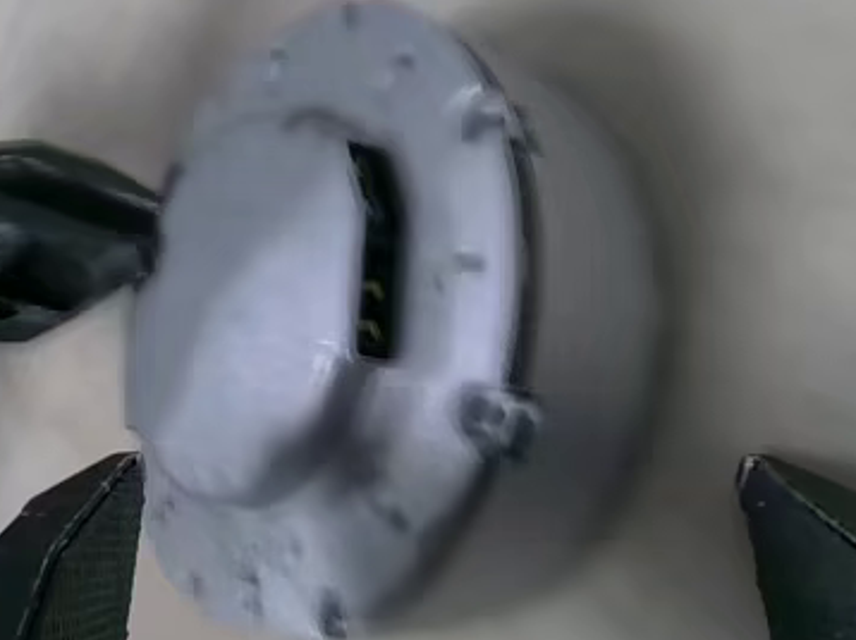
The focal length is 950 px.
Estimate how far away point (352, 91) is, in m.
0.12
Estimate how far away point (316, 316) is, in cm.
10.7
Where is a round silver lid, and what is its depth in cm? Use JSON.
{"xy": [328, 311], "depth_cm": 10.6}
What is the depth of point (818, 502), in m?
0.09
